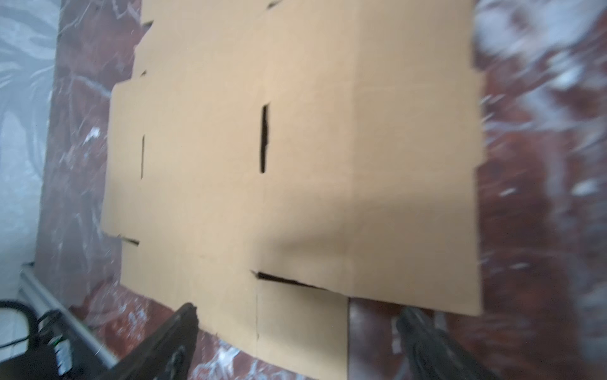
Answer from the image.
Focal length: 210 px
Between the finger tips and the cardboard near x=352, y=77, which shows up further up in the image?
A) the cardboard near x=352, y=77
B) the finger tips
A) the cardboard near x=352, y=77
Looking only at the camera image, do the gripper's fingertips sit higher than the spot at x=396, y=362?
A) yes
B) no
A) yes
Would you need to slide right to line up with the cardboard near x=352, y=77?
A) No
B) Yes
B) Yes
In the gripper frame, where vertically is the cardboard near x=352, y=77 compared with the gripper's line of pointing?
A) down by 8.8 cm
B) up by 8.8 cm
B) up by 8.8 cm
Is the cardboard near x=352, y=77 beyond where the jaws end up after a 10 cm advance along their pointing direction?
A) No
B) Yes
A) No
